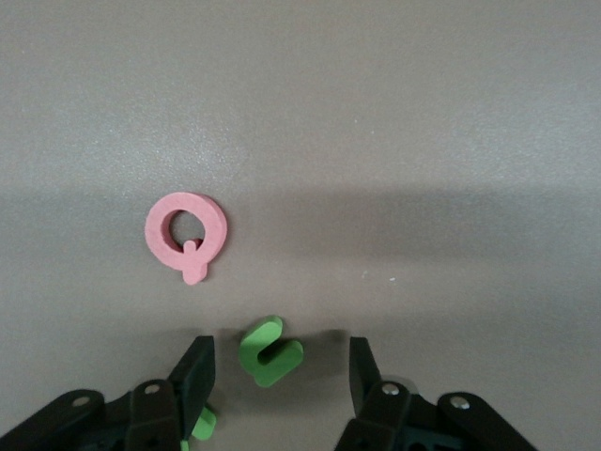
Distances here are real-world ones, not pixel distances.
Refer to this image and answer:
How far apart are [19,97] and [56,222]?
0.055 m

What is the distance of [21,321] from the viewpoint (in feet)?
0.543

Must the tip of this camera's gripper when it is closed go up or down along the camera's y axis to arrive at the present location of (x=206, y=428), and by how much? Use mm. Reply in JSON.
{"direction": "down", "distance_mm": 26}

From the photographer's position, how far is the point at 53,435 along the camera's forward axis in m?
0.091

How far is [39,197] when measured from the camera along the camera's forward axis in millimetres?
159

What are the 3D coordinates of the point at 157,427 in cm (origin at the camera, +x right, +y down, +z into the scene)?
(-3.6, 4.8, 8.8)

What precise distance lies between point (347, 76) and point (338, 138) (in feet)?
0.085

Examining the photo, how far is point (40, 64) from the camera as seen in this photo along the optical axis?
0.153 m

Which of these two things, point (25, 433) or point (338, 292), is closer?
point (25, 433)

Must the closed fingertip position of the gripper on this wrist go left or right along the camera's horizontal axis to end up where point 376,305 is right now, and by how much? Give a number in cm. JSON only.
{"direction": "right", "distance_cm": 4.3}

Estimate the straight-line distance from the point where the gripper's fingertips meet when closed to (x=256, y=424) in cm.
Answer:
3.1

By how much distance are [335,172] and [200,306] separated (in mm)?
85

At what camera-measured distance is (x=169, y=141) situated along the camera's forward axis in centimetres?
15.6

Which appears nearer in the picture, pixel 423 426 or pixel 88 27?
pixel 423 426

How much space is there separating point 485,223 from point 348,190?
61mm

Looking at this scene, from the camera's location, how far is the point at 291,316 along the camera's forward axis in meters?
0.163

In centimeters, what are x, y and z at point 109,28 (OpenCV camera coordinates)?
(-8.1, -8.4, 15.1)

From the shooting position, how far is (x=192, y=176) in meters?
0.157

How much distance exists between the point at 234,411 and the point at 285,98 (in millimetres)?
143

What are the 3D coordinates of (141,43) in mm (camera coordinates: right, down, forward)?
(-68, -78, 151)

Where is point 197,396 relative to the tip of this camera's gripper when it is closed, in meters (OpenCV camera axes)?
(-0.029, 0.000, -0.030)

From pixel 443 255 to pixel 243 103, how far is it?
4.25 inches

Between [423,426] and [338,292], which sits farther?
[338,292]

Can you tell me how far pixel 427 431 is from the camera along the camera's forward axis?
0.103 meters

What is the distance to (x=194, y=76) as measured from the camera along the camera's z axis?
0.501ft
